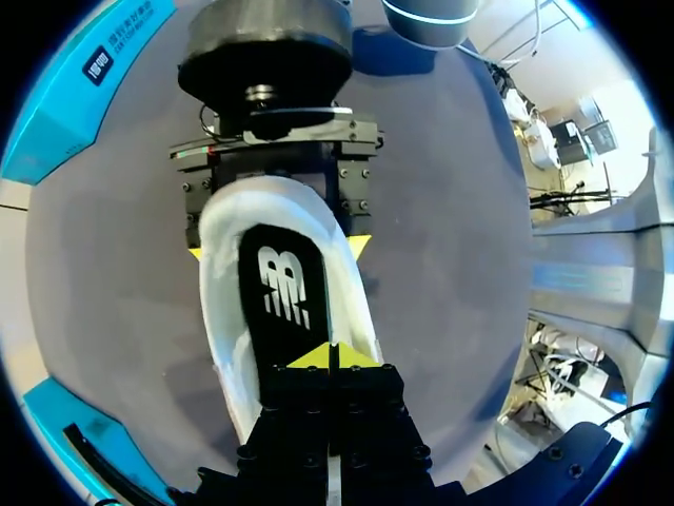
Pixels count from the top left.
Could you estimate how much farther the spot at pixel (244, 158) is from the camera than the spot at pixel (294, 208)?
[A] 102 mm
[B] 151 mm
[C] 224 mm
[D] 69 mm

[A]

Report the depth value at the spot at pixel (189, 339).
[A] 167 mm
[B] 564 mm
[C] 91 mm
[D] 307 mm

[A]

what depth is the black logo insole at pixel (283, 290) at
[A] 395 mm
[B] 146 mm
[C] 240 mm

[B]

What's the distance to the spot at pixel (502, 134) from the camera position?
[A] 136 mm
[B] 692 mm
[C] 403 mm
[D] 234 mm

[D]

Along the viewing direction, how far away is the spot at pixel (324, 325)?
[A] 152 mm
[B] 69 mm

[A]

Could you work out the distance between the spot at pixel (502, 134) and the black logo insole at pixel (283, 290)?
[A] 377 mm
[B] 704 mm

[A]

